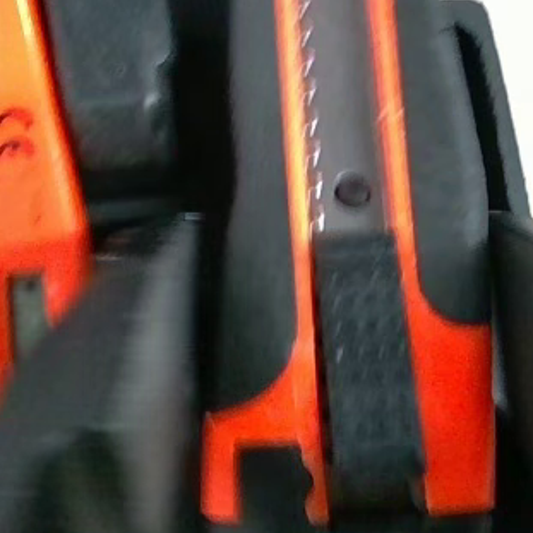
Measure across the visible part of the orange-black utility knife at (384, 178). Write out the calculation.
Real size ≈ 3.5 cm
Edges: (235, 178), (484, 178)
Size in the image = 484 - 235 = 249 px
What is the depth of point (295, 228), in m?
0.089
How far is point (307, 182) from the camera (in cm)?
9.2
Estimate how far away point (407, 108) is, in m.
0.095
